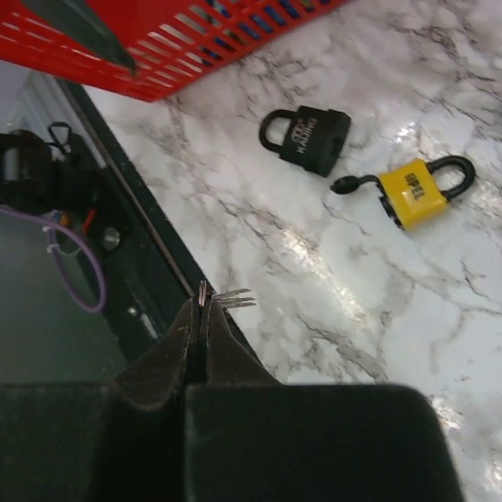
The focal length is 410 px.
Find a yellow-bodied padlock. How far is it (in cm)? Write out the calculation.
Location: (412, 199)
Edges: (400, 167), (414, 225)
Size in pixels = sqrt((414 - 400)**2 + (225 - 167)**2) = 60 px
Actual size ~ 4.7 cm
Depth = focal length * actual size / size in pixels = 410 * 4.7 / 60 = 32.1 cm
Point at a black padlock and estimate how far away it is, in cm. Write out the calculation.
Location: (315, 138)
Edges: (292, 162), (311, 108)
Size in pixels = sqrt((311 - 292)**2 + (162 - 108)**2) = 57 px
Actual size ~ 5.0 cm
Depth = focal length * actual size / size in pixels = 410 * 5.0 / 57 = 36.0 cm
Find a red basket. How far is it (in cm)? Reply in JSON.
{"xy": [178, 41], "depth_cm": 38.6}
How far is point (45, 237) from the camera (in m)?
0.639
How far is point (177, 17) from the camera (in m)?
0.370
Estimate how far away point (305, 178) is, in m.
0.392
